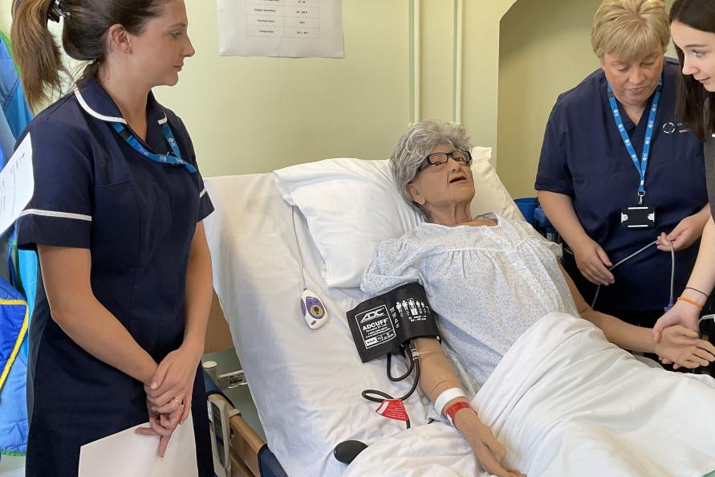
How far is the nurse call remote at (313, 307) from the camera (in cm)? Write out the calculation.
Opposite edges: (305, 289), (318, 328)
Physical size ≈ 11.0 cm
Apparent size = √((318 − 305)² + (328 − 289)²) = 41 px
Focal length ≈ 670 px
Depth = focal length × physical size / apparent size = 670 × 11.0 / 41 = 179.8 cm
